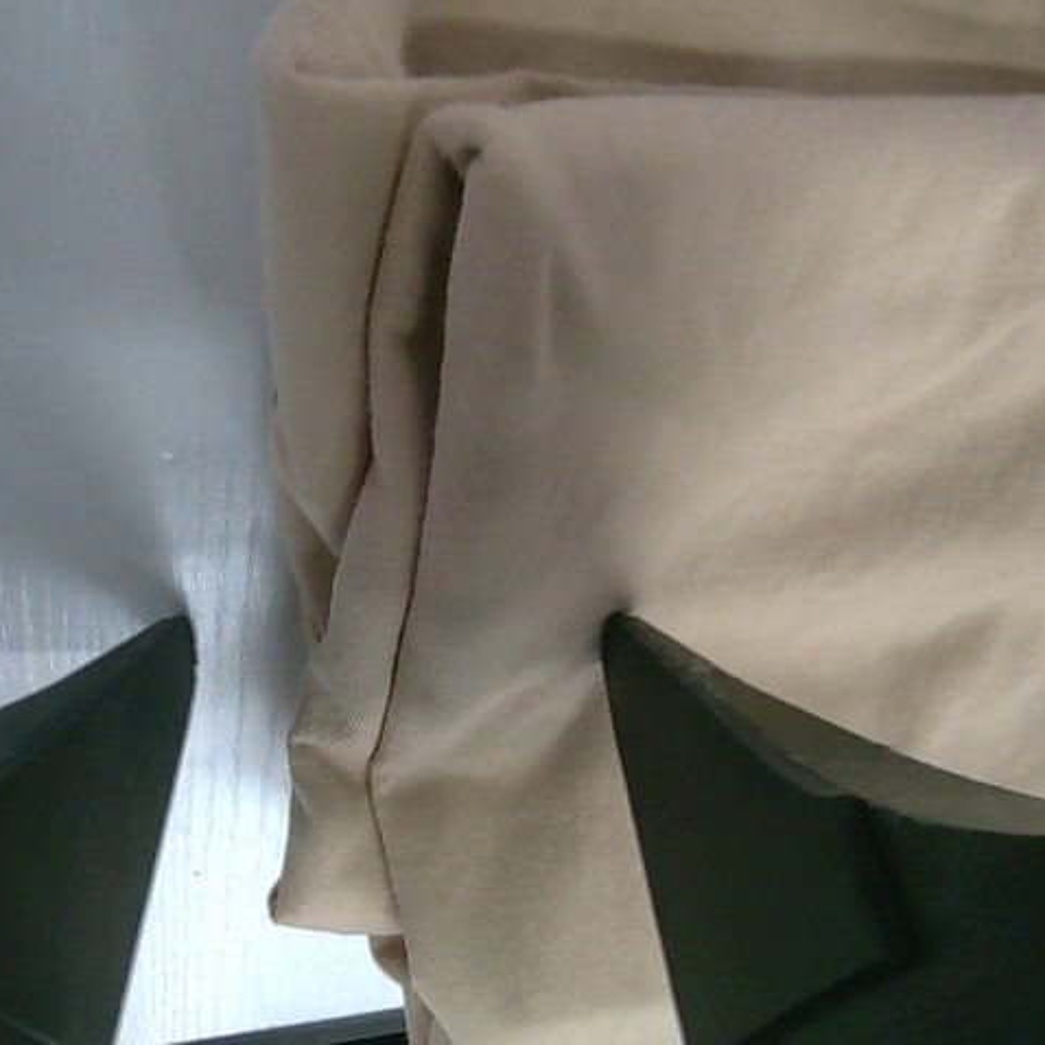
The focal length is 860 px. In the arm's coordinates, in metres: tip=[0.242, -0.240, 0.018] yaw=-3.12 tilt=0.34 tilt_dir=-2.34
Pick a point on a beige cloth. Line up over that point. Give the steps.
Beige cloth: pixel (685, 307)
Spot straight below the gripper: (395, 632)
Offset right in the picture ~ 0.031 m
Offset up in the picture ~ 0.064 m
Picture right, in the arm's axes = (cos(yaw), sin(yaw)) = (cos(-3.12), sin(-3.12)) = (-1.000, -0.022)
Picture up, in the arm's axes = (-sin(yaw), cos(yaw)) = (0.022, -1.000)
Move = offset right * picture right + offset up * picture up = 0.031 * (-1.000, -0.022) + 0.064 * (0.022, -1.000) = (-0.030, -0.065) m
Target = tip + move = (0.242, -0.240) + (-0.030, -0.065) = (0.212, -0.305) m
Length of the move = sqrt((-0.030)**2 + (-0.065)**2) = 0.072 m
Lined up before the move (within 0.02 m)? 0.072 >= 0.02, so no
